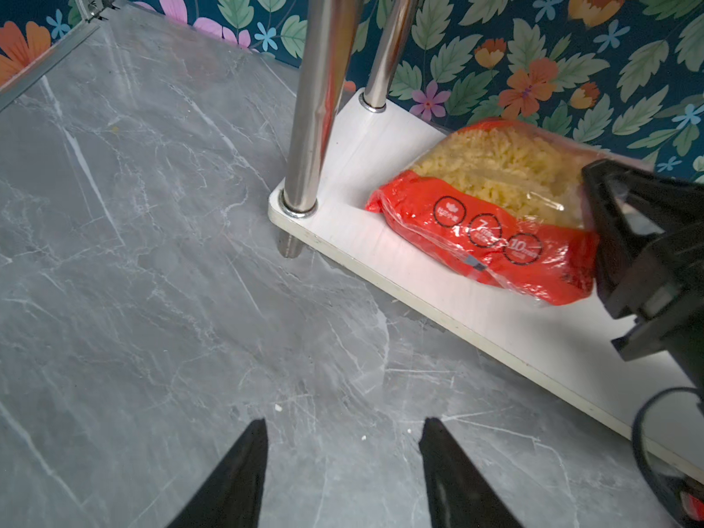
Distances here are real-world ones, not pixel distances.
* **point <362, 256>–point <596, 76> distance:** 17.7 inches
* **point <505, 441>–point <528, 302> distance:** 4.6 inches
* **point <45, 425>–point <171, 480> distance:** 3.3 inches
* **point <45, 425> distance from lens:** 7.0 inches
